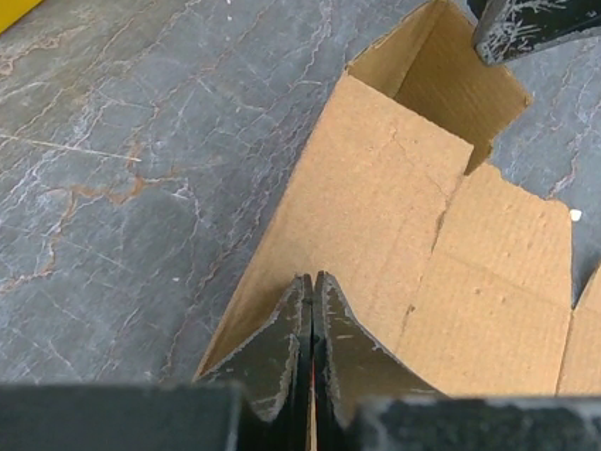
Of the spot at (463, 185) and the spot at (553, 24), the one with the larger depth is the spot at (463, 185).
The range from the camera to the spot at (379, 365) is 9 cm.
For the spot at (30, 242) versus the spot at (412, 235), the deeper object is the spot at (30, 242).
